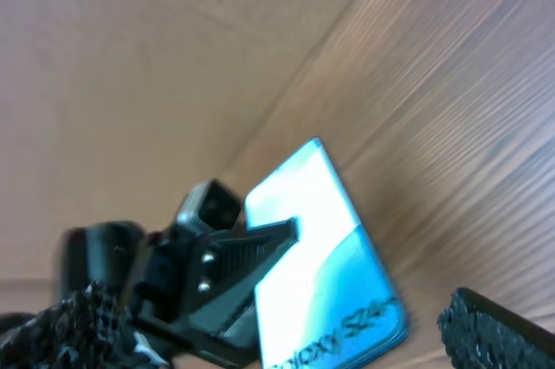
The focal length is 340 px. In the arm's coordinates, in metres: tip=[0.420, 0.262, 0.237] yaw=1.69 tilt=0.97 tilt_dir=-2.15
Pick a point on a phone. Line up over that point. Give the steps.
Phone: at (332, 318)
Spot straight below the gripper: (525, 255)
Error right in the image: about -0.028 m
Error up in the image: about -0.018 m
Image right, in the arm's axes = (cos(yaw), sin(yaw)) = (cos(1.69), sin(1.69)) = (-0.119, 0.993)
Image up, in the arm's axes = (-sin(yaw), cos(yaw)) = (-0.993, -0.119)
Move = error right * image right + error up * image up = -0.028 * (-0.119, 0.993) + (-0.018) * (-0.993, -0.119) = (0.021, -0.026) m
Goal = tip + move = (0.420, 0.262) + (0.021, -0.026) = (0.441, 0.236) m
Distance to move = sqrt(0.021^2 + (-0.026)^2) = 0.033 m
Lined up before the move (within 0.02 m)? 0.033 >= 0.02, so no
